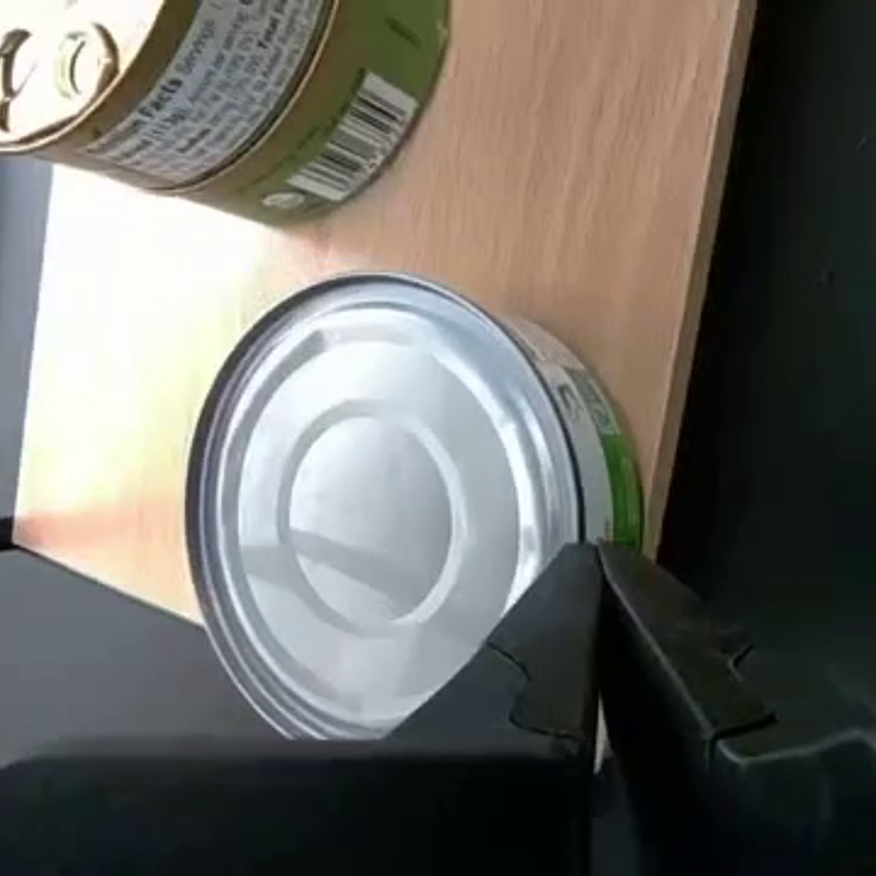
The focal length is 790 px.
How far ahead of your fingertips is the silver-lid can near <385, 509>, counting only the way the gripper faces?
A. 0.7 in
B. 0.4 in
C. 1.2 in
C
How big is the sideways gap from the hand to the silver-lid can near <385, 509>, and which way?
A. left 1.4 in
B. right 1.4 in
A
